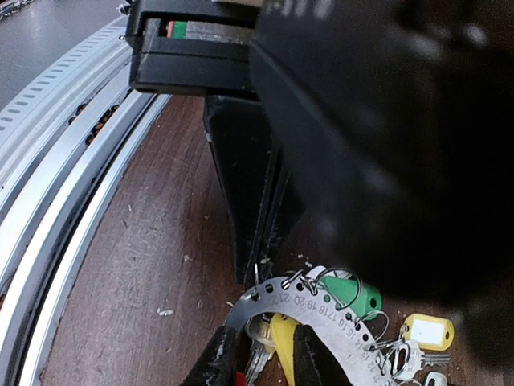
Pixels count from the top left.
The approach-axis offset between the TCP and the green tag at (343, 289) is 4.4 cm.
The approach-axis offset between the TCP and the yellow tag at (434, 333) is 2.5 cm.
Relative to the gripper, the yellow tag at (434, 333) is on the right.
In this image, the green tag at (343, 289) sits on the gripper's right.
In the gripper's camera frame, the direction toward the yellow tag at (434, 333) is down.
